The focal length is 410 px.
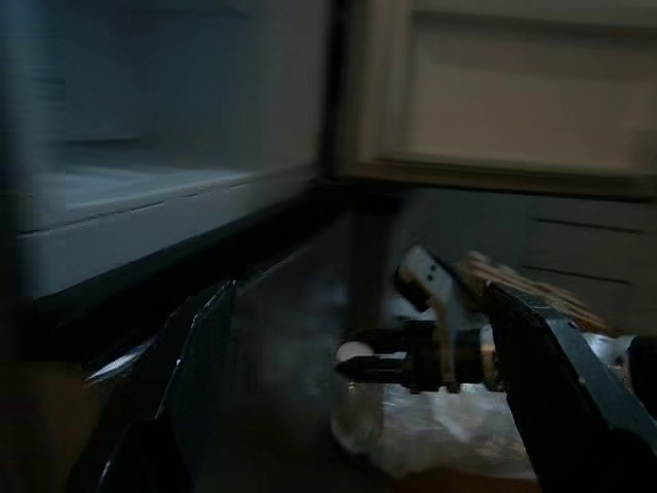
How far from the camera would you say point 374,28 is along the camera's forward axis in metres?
0.556

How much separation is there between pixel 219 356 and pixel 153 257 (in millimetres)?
235

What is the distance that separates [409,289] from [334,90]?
14.43 inches

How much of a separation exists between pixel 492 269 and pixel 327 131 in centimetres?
61.5

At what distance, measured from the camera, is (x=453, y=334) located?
396mm

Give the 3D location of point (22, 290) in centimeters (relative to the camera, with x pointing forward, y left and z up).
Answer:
(20.5, 15.5, -2.3)

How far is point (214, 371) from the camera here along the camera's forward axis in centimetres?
8.6

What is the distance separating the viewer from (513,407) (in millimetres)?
92

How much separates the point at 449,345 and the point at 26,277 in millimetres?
337

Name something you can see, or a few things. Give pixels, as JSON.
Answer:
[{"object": "crinkly plastic bag", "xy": [462, 437]}]

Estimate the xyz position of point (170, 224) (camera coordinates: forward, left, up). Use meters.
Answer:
(0.324, 0.126, 0.016)

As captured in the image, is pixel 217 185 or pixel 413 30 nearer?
pixel 217 185

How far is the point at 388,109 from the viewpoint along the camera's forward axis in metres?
0.589

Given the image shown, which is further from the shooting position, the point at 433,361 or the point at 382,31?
the point at 382,31

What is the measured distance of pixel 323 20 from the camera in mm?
587

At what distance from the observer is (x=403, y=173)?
0.617 m

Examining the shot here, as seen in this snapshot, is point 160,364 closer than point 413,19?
Yes

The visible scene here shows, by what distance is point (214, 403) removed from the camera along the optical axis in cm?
8.3
